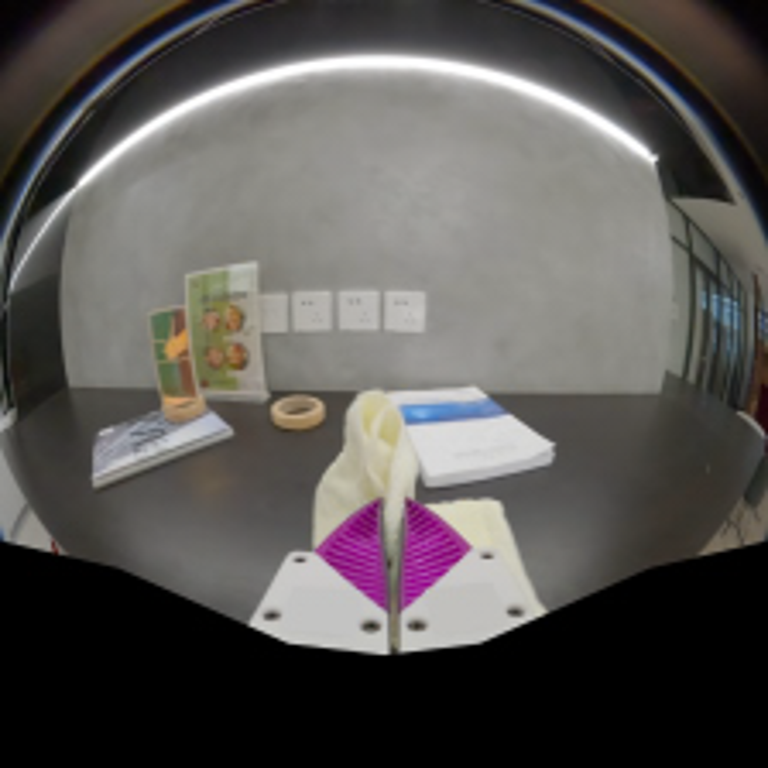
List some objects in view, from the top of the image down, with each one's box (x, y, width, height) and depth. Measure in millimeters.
white wall socket: [339, 291, 42, 42], 644 mm
white wall socket: [291, 291, 42, 42], 641 mm
white wall socket: [384, 291, 41, 42], 646 mm
white wall socket: [261, 295, 27, 38], 636 mm
white paper stack: [387, 387, 168, 100], 476 mm
tan tape roll: [271, 394, 55, 38], 568 mm

